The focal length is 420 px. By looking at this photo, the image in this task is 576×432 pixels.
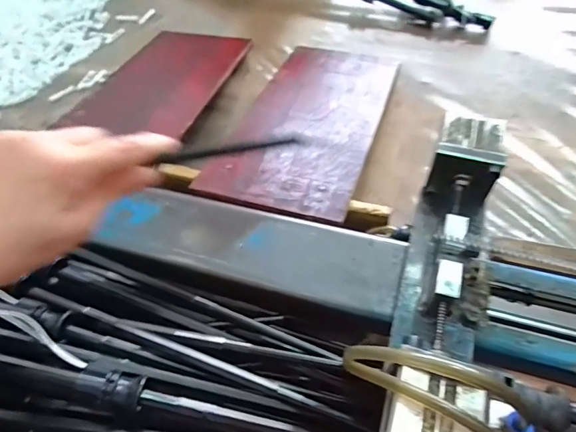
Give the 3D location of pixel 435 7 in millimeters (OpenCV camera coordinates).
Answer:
(245, -347, 698)

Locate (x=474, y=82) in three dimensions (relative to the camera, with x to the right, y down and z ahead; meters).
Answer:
(0.271, -0.195, 0.608)

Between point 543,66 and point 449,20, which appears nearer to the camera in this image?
point 543,66

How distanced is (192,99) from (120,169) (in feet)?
1.25

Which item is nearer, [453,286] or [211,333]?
[453,286]

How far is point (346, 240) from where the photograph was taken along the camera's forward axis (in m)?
0.39

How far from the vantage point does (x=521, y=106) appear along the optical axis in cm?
58.0

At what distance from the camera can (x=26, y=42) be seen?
73.3 cm

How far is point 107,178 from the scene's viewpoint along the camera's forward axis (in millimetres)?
257

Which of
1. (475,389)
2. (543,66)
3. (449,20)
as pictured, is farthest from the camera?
(449,20)

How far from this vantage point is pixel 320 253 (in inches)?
15.21

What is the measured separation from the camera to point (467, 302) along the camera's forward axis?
34.8 centimetres

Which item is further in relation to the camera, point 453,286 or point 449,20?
point 449,20

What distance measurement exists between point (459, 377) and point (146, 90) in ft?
1.75

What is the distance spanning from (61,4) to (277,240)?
2.312 ft

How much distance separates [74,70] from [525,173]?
2.309 ft

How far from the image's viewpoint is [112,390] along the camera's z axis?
0.946 feet

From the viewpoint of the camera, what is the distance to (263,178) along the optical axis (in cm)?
45.7

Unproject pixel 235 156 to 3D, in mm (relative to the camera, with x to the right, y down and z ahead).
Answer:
(-60, -69, 483)

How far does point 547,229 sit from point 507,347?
21.0 cm

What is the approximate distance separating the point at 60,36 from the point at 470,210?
0.74 m

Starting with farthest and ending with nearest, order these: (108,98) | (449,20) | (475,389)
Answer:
(449,20)
(108,98)
(475,389)

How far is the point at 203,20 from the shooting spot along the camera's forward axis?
0.82 meters
